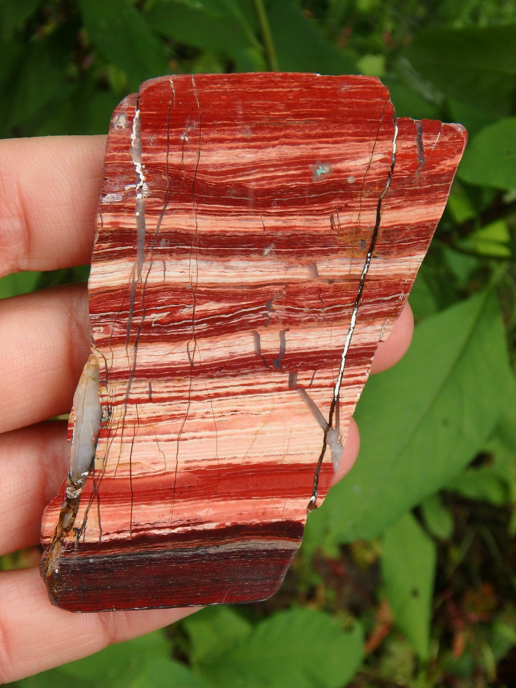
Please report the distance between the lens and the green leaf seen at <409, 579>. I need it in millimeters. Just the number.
187
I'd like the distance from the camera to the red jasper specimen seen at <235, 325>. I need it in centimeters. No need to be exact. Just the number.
12
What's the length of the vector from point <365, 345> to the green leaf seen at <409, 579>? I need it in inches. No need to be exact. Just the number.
3
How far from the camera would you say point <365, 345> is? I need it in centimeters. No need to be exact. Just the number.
12
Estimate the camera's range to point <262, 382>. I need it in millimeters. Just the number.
118
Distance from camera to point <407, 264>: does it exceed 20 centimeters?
Nope.
